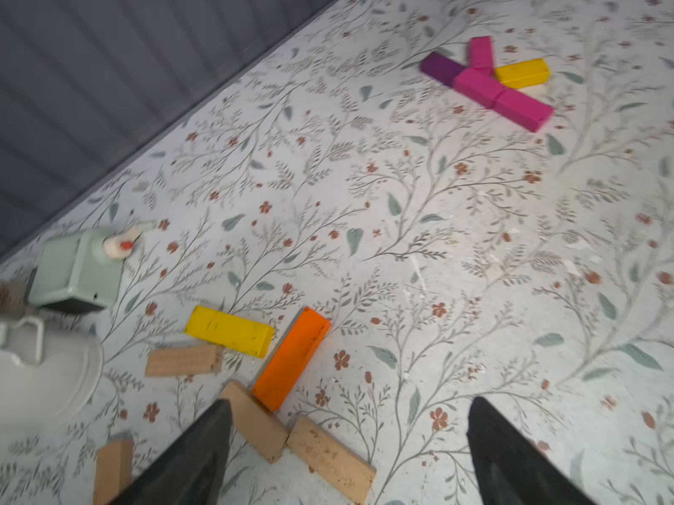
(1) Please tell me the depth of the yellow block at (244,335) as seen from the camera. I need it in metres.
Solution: 0.282 metres
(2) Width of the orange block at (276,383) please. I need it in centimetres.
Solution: 3.0 centimetres
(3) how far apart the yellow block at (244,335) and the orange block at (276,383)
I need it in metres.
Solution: 0.055 metres
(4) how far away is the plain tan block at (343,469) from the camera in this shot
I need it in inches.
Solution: 8.9 inches
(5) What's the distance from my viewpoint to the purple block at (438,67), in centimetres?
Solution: 38.4 centimetres
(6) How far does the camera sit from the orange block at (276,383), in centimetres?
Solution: 26.0 centimetres
